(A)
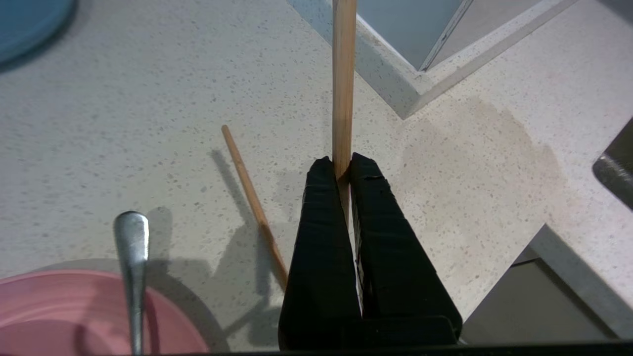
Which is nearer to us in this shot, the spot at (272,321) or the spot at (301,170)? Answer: spot at (272,321)
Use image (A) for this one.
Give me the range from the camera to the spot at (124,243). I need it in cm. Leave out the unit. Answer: 21.3
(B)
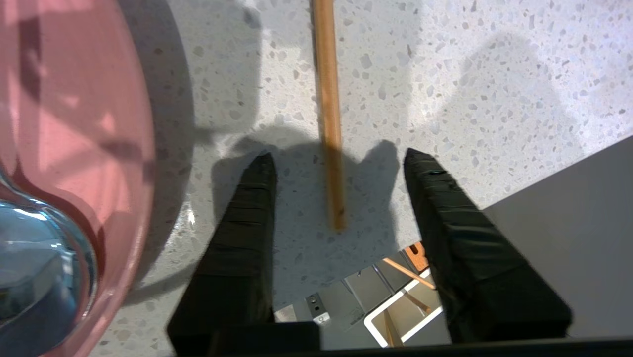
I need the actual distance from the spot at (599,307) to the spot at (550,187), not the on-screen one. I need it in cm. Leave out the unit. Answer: 15.2
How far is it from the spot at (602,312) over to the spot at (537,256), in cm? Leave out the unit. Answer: 9.0
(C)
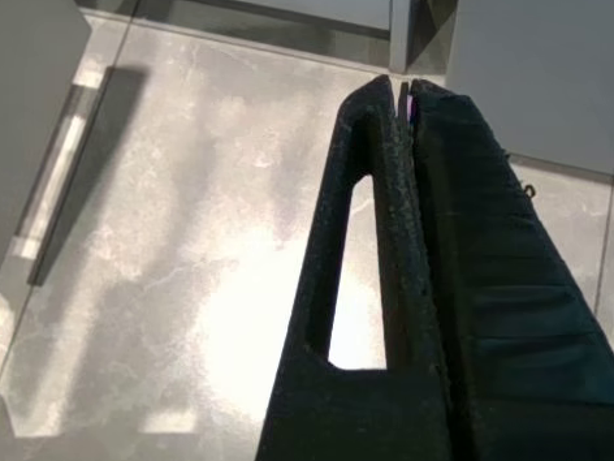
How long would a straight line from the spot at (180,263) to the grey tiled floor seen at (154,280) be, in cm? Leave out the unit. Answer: 3.2
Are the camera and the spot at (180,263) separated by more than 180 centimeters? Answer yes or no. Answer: no
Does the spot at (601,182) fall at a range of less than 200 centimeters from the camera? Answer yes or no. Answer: yes
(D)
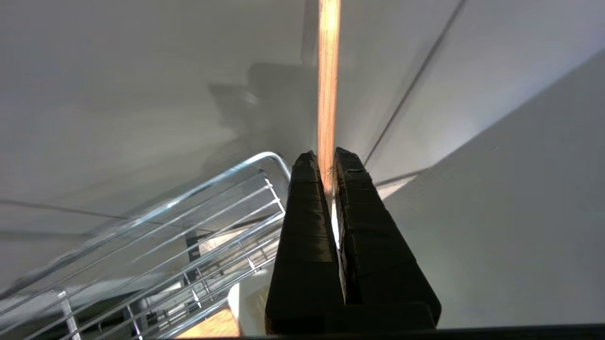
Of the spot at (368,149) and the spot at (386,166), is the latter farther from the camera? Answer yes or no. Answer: yes
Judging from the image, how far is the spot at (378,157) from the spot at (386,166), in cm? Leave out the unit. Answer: 7.7
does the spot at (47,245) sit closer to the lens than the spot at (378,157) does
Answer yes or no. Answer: yes
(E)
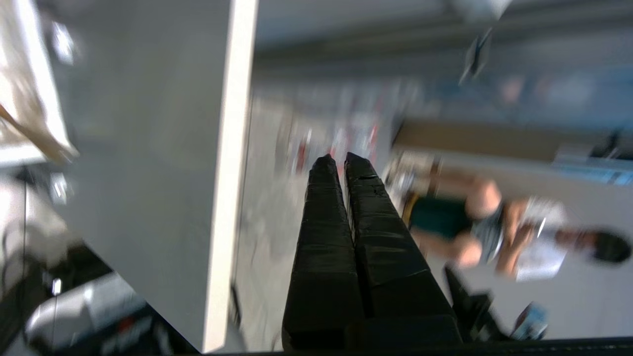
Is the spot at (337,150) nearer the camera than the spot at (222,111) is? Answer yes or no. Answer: no
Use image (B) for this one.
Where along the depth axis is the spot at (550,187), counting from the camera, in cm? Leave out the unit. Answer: 38.5
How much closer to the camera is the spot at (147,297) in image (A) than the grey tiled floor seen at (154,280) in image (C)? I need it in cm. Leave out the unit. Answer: 68.5
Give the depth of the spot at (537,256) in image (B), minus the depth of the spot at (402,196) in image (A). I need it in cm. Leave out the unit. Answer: 16.9
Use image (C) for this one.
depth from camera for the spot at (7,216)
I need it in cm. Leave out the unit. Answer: 84.1
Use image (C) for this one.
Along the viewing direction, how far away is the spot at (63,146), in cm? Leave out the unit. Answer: 93.2
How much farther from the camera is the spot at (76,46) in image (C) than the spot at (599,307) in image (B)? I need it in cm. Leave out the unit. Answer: 49.9
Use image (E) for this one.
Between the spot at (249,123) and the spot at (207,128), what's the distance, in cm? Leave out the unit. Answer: 96.2
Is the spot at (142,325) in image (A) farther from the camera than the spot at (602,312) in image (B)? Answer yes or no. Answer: no
